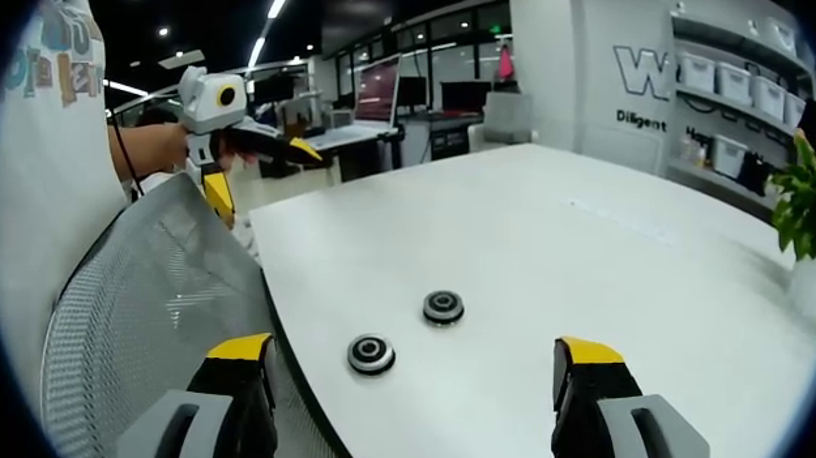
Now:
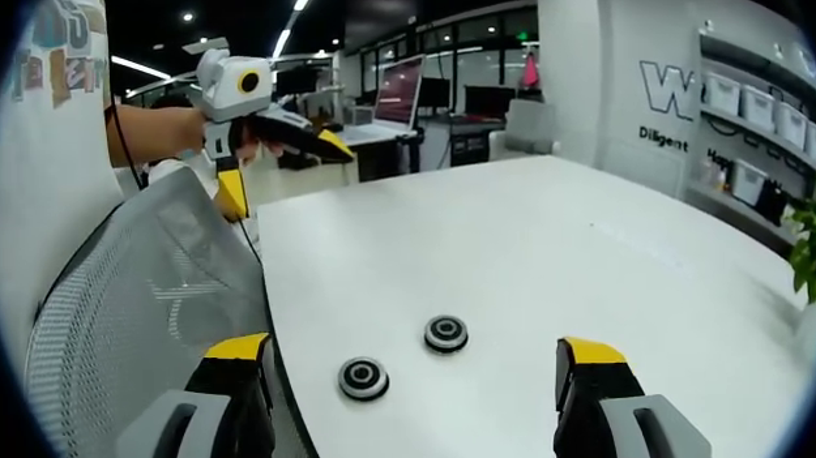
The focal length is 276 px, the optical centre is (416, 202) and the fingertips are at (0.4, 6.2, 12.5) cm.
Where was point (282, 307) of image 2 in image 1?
[285, 298]
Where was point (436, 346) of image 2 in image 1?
[435, 318]
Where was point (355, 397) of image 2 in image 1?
[364, 371]
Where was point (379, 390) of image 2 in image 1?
[386, 363]
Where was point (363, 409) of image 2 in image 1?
[372, 382]
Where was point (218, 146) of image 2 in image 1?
[201, 154]
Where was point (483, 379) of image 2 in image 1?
[480, 351]
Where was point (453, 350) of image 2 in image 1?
[451, 321]
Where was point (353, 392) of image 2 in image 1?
[361, 366]
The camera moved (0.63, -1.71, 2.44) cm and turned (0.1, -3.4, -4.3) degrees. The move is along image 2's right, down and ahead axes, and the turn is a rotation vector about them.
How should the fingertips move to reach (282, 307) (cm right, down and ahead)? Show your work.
In image 1: (285, 298)
Lens distortion: too large to triangulate
Depth ≈ 29.0 cm
Right of the camera ≈ -16.2 cm
Down from the camera ≈ 12.7 cm
From the fingertips = (right, down, depth) − fingertips = (-16.2, 12.7, 29.0) − (0.4, 6.2, 12.5) = (-16.6, 6.5, 16.5) cm
Between the fingers? no
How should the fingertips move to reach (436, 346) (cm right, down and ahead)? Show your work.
In image 1: (435, 318)
Lens distortion: too large to triangulate
Depth ≈ 23.9 cm
Right of the camera ≈ 2.0 cm
Down from the camera ≈ 13.8 cm
From the fingertips = (right, down, depth) − fingertips = (2.0, 13.8, 23.9) − (0.4, 6.2, 12.5) = (1.6, 7.6, 11.4) cm
Between the fingers? no
